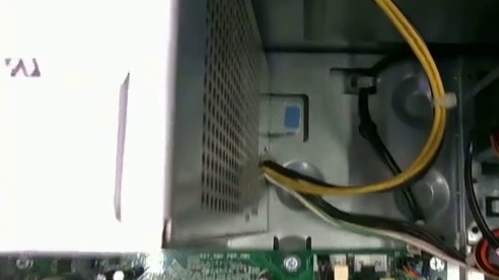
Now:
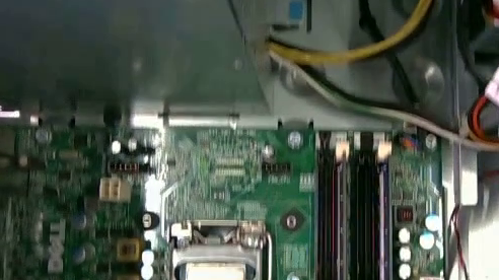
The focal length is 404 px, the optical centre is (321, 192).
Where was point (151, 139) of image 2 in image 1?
[139, 264]
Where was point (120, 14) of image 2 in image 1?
hidden
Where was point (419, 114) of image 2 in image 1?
[424, 236]
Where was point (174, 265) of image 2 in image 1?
out of view
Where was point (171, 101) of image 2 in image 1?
hidden
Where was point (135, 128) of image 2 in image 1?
[122, 253]
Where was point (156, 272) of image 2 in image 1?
out of view
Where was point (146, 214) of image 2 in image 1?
out of view
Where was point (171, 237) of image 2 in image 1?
out of view
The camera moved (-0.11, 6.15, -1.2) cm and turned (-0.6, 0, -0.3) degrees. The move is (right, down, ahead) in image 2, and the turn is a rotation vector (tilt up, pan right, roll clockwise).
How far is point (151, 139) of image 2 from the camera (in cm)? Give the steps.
In image 1: (139, 264)
Lens distortion: small
Corrected for the turn = (139, 264) rotated by (0.6, 0, 0.3) degrees = (139, 259)
Parallax in y = 259 - 139 = 120 px
Pixels from centre = 259 - 192 = 67 px
Depth = (focal length · move down - pixels from centre · move ahead) / parallax = (404 · 6.15 - 67 · (-1.2)) / 120 = (2484.6 - (-80.4)) / 120 = 2565 / 120 = 21.4 cm
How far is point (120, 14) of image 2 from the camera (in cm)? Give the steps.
In image 1: hidden, so can't triangulate
Depth by eye ≈ 11.3 cm
